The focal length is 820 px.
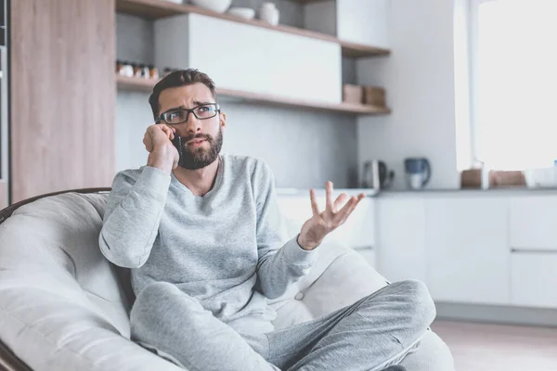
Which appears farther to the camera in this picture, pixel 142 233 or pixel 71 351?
pixel 142 233

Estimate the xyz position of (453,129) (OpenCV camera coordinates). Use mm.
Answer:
(1227, -394, 5715)

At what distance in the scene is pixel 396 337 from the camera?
2016 mm

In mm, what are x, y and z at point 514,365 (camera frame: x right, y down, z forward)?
(1103, 843, 3805)

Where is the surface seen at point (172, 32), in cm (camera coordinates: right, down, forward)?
(-61, -88, 471)

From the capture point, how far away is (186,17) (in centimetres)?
461

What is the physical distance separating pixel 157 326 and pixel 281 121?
4.03 m

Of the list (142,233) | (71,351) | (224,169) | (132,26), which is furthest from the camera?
(132,26)

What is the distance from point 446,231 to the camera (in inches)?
213

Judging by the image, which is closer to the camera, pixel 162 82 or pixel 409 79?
pixel 162 82

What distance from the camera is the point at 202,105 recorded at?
2.32 metres

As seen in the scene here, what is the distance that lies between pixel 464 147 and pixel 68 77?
3.07 metres

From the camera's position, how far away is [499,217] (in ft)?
17.0

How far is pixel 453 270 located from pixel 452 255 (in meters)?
0.10

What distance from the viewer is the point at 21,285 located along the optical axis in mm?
1875

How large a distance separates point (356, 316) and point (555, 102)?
403 centimetres

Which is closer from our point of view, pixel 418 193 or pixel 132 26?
pixel 132 26

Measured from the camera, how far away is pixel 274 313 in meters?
2.40

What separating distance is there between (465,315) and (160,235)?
3648 millimetres

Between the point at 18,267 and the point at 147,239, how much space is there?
1.05ft

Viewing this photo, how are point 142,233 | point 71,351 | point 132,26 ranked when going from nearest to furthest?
point 71,351, point 142,233, point 132,26

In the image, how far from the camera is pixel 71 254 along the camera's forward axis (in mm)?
2145

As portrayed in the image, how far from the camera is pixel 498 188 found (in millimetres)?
5250
